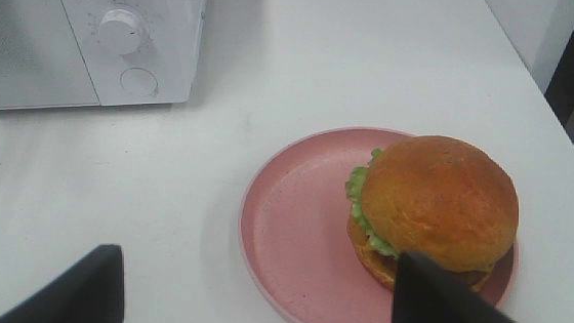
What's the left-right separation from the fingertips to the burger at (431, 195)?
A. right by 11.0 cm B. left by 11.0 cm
A.
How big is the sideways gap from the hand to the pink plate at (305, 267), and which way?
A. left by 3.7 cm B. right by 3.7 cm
B.
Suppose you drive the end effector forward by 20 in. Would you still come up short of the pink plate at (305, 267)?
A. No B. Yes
A.
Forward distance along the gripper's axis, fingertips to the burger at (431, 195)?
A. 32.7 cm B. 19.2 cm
B.
